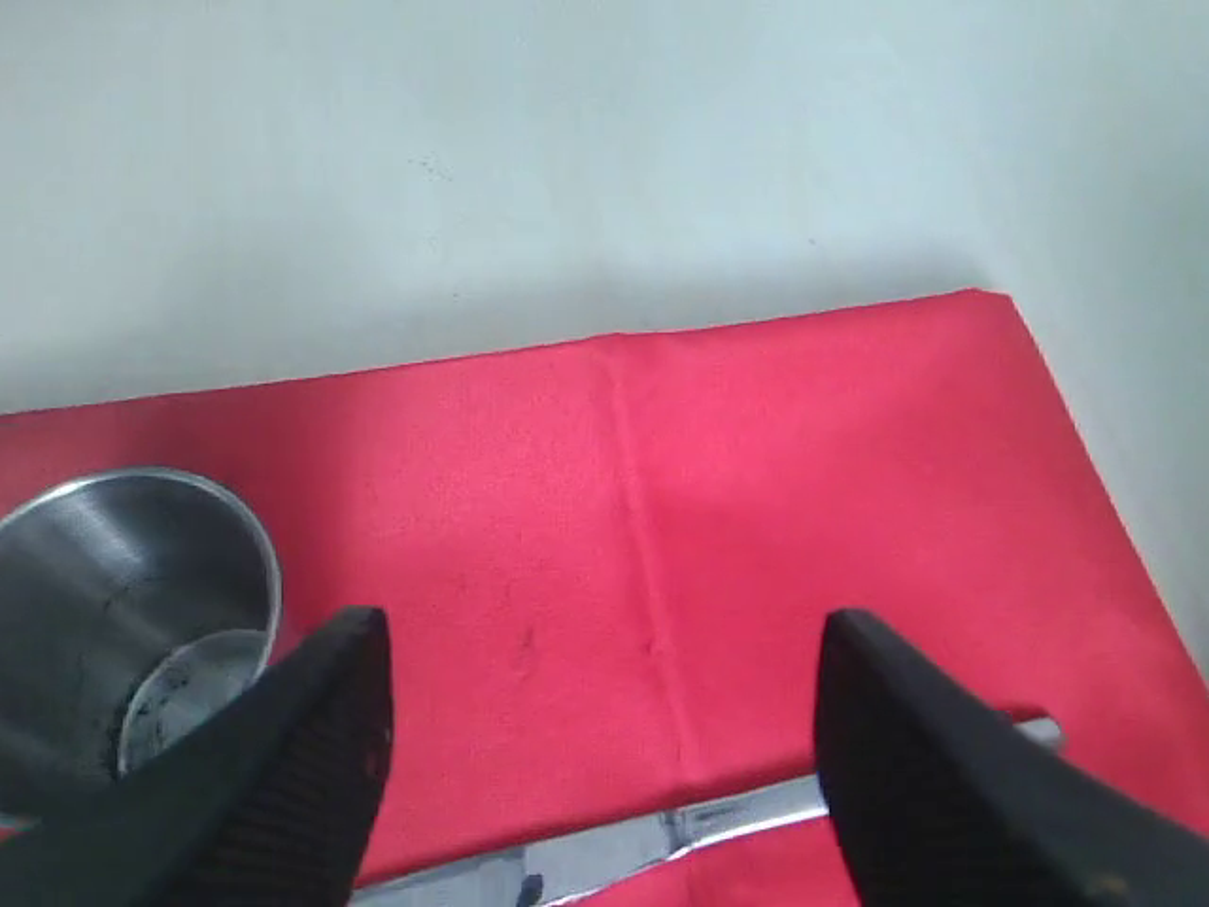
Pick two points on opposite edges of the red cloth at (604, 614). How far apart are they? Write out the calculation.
Physical size ≈ 14.6 cm
Edges: (590, 340), (615, 817)
Size in pixels = √((615 − 590)² + (817 − 340)²) = 478 px
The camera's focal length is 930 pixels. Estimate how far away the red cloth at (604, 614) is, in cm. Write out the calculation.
Distance from the camera = focal length × physical size / size in pixels = 930 × 14.6 / 478 = 28.4 cm
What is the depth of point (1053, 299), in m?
0.34
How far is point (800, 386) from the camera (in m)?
0.31
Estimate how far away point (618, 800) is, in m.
0.25
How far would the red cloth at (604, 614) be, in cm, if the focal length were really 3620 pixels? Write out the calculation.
Distance from the camera = focal length × physical size / size in pixels = 3620 × 14.6 / 478 = 110.6 cm
